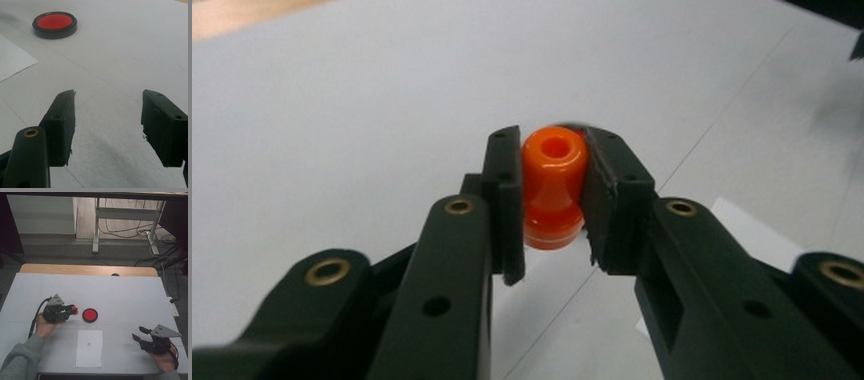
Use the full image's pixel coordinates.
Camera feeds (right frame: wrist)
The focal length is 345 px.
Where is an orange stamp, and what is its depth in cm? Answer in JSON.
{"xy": [553, 185], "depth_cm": 10.4}
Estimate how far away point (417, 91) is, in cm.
22.9
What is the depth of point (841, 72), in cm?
31.5
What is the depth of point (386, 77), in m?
0.234
